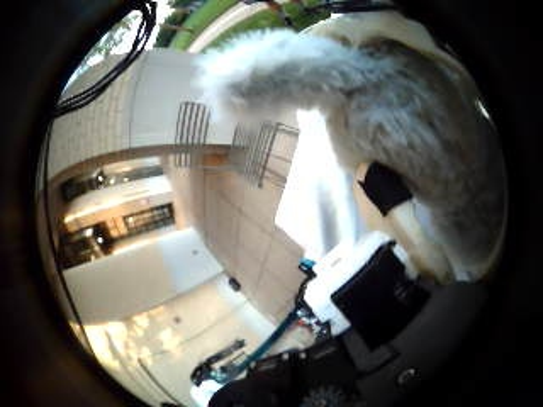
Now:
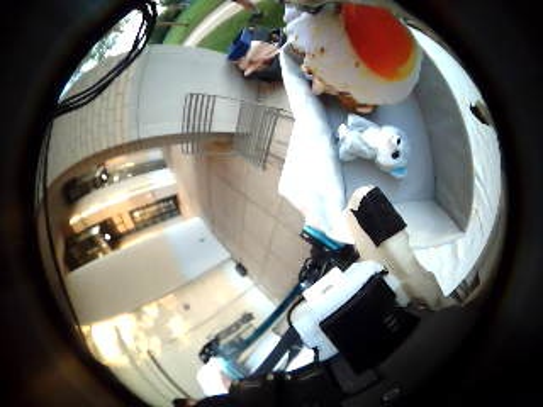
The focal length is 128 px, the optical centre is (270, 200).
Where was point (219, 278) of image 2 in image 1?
[212, 293]
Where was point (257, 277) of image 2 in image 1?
[251, 293]
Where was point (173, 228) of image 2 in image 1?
[167, 237]
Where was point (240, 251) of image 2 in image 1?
[234, 266]
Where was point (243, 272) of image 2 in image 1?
[236, 287]
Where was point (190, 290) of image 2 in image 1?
[182, 303]
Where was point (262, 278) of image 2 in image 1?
[256, 294]
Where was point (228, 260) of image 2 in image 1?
[221, 274]
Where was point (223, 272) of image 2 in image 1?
[215, 286]
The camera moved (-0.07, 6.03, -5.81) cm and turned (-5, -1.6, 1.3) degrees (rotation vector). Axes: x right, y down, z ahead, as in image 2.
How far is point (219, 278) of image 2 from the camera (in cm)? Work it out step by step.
Match in image 1: (212, 293)
Lens distortion: too large to triangulate
Estimated depth ≈ 264.2 cm
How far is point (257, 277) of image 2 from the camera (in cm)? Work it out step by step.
Match in image 1: (251, 293)
Lens distortion: too large to triangulate
Estimated depth ≈ 254.6 cm
